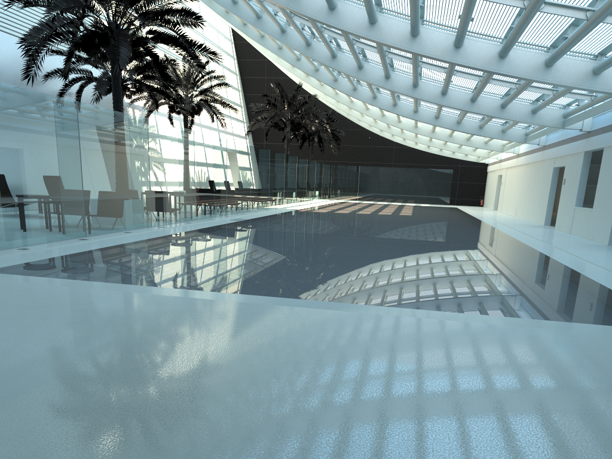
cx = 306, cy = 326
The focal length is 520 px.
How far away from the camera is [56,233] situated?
32.8 feet

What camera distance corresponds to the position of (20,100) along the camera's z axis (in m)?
8.79

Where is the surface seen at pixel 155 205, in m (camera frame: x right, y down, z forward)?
(-3.95, -3.17, 13.71)

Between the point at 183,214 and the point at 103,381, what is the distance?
12.8 meters

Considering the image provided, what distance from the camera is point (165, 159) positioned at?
14.0 m

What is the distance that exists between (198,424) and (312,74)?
23506 millimetres

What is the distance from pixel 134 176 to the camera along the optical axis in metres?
12.5

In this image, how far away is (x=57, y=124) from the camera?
9.74 metres

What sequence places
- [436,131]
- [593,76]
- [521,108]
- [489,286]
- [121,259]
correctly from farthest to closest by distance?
[436,131]
[521,108]
[593,76]
[121,259]
[489,286]

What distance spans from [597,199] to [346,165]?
2757 centimetres

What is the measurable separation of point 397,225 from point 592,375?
15.0 m

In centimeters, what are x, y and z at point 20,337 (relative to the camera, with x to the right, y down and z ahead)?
(-231, 9, 421)

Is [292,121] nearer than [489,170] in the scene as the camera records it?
Yes

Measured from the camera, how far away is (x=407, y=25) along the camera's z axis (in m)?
11.2

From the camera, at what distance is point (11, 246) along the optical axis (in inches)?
350

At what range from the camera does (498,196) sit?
3479 centimetres

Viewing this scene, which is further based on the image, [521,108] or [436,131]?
[436,131]

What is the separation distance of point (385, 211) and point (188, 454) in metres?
26.9

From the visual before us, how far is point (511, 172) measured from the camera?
29705mm

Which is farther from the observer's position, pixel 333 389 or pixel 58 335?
pixel 58 335

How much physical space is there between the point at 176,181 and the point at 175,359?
12.0m

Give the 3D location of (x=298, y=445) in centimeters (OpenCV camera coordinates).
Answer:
(-4, 61, 269)

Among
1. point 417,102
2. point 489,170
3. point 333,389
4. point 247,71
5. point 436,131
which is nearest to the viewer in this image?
point 333,389
